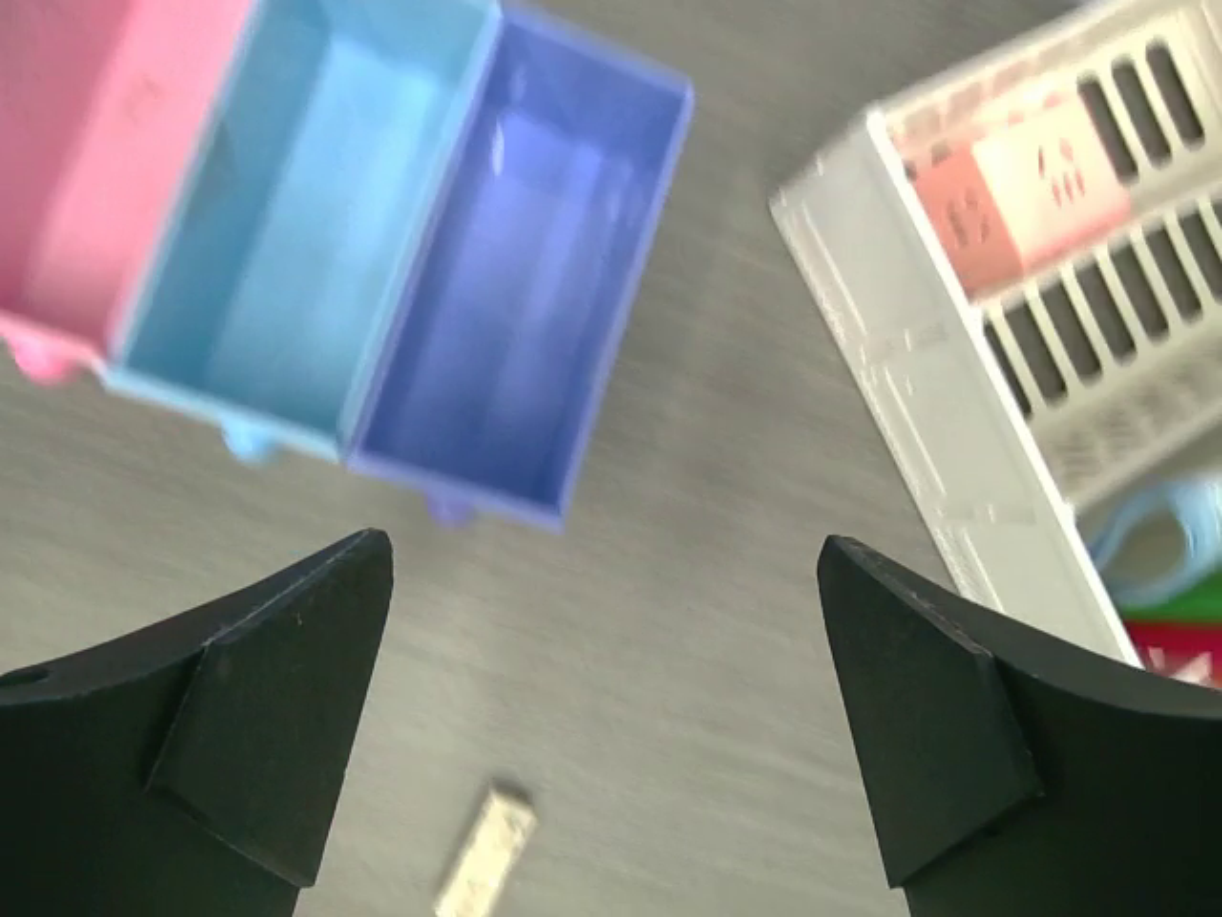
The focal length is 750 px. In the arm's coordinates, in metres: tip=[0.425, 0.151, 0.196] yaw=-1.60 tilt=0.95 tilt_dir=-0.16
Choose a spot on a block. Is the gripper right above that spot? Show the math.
Block: at (1033, 191)
Going straight down, the gripper lands at: (548, 531)
Error right in the picture ≈ 0.197 m
Error up in the picture ≈ 0.139 m
Picture right, in the arm's axes = (cos(yaw), sin(yaw)) = (cos(-1.60), sin(-1.60)) = (-0.029, -1.000)
Picture up, in the arm's axes = (-sin(yaw), cos(yaw)) = (1.000, -0.029)
Move = error right × picture right + error up × picture up = 0.197 × (-0.029, -1.000) + 0.139 × (1.000, -0.029) = (0.133, -0.201) m
Goal = tip + move = (0.425, 0.151) + (0.133, -0.201) = (0.558, -0.050) m
Length of the move = √(0.133² + (-0.201)²) = 0.241 m
Lined up (within 0.02 m)? 0.241 ≥ 0.02, so no
